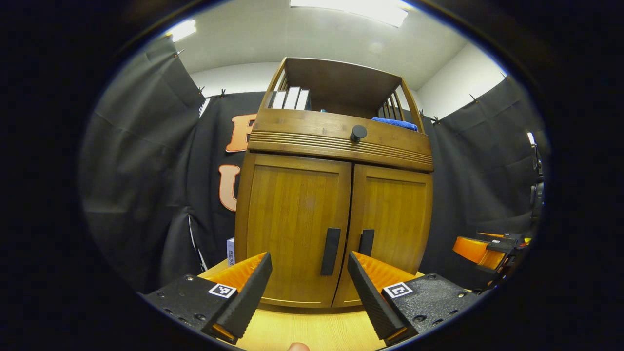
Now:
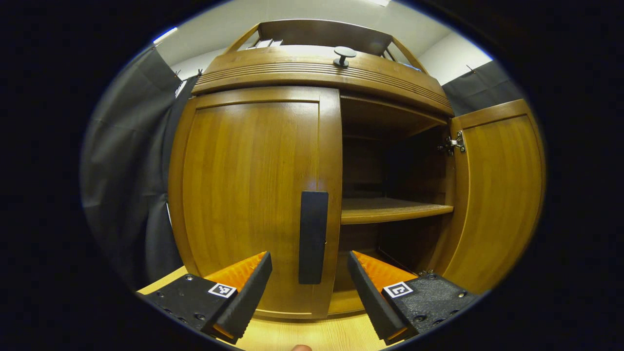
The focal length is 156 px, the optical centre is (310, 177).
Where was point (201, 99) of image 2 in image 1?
[257, 157]
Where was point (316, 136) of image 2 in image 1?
[336, 196]
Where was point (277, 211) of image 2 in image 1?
[310, 236]
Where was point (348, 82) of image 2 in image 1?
[358, 157]
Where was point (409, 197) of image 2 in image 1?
hidden
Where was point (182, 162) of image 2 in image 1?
[246, 202]
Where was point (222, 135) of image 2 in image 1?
[278, 189]
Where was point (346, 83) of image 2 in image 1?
[357, 158]
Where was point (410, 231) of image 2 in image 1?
hidden
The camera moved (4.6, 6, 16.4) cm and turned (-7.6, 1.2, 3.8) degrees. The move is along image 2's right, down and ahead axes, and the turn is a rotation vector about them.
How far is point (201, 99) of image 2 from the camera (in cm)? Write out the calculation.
In image 1: (257, 157)
Lens distortion: too large to triangulate
Depth by eye ≈ 18.8 cm
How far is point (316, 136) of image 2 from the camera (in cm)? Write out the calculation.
In image 1: (336, 196)
Lens distortion: too large to triangulate
Depth by eye ≈ 20.5 cm
